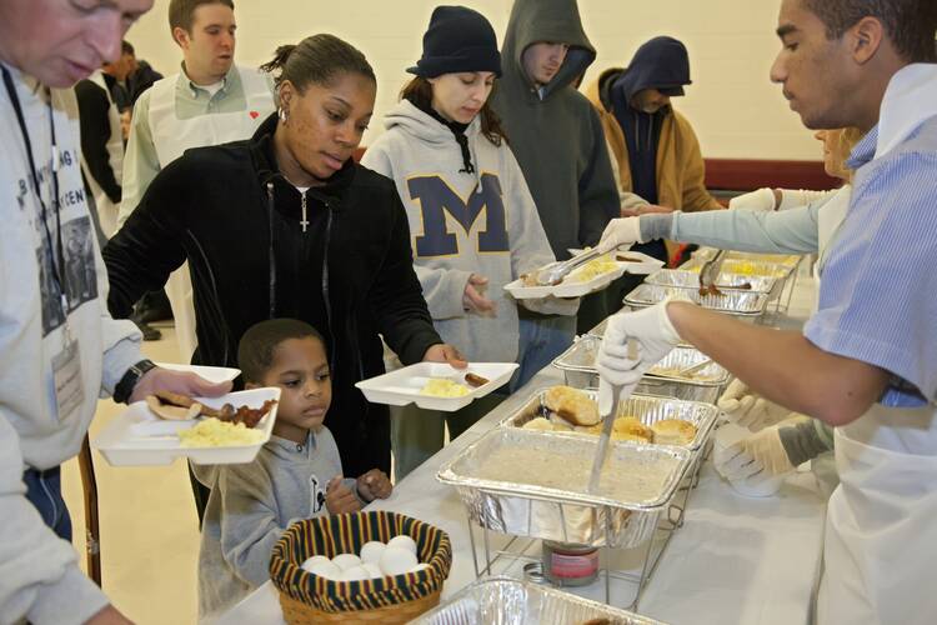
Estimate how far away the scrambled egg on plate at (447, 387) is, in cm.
150.4
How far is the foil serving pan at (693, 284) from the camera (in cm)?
265.2
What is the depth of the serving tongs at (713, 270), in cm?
247.9
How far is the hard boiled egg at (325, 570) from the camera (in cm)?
106.6
